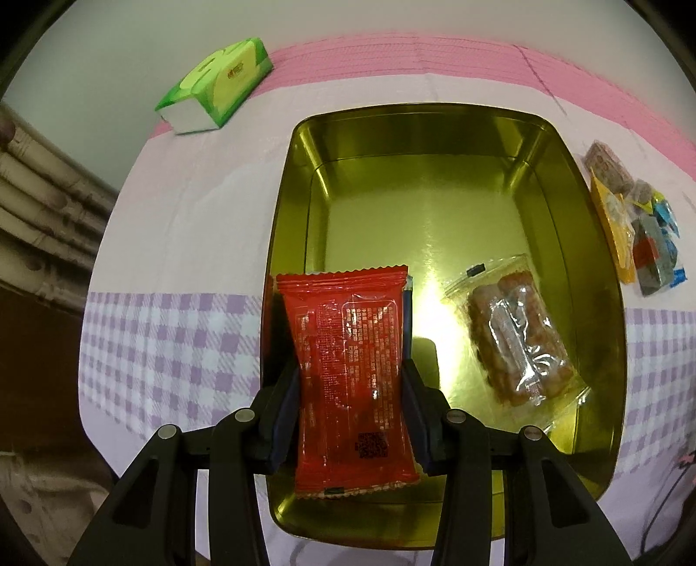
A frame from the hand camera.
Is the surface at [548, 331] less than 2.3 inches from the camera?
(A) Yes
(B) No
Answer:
B
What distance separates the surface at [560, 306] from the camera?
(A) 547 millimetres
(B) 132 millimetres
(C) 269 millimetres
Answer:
B
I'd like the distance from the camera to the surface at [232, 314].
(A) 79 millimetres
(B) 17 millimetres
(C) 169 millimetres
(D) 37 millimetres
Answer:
C
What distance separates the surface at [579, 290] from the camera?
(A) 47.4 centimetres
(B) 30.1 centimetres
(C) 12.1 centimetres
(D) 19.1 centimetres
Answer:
C
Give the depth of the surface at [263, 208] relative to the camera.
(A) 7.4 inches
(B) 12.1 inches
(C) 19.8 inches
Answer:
A
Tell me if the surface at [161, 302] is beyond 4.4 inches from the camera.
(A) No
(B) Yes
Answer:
B
